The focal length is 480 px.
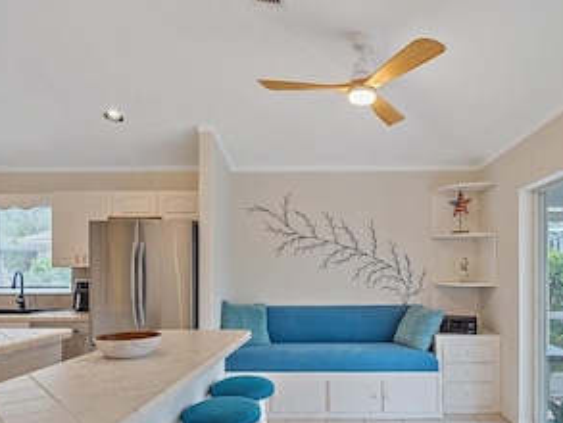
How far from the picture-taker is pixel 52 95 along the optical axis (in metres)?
4.52

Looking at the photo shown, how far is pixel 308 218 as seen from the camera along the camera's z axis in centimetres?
536

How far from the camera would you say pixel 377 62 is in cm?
332

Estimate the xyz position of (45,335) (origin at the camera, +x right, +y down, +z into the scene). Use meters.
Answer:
(-1.27, 0.70, 2.77)

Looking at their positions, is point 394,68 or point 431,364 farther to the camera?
point 431,364

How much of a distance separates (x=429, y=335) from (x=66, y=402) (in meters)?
3.65

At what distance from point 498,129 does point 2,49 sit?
3.80 m

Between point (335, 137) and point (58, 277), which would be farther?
point (58, 277)

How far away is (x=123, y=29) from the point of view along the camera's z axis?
3610mm

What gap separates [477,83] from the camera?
3.29 meters

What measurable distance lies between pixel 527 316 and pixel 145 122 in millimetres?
3785

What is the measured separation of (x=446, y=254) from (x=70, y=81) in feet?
12.6

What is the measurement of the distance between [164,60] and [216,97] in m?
0.53

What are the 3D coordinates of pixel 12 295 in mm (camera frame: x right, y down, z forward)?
(-2878, 973, 5655)

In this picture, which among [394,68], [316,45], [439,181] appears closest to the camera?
[394,68]

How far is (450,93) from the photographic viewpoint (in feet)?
11.6

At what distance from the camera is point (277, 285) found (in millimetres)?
5314

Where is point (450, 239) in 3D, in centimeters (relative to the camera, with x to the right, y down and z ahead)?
(188, 32, 507)

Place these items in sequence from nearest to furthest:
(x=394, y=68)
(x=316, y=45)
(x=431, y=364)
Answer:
(x=394, y=68), (x=316, y=45), (x=431, y=364)

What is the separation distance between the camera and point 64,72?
4.19 metres

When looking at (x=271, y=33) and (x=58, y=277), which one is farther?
(x=58, y=277)

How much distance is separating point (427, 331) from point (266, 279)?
186 cm

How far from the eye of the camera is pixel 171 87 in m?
4.23
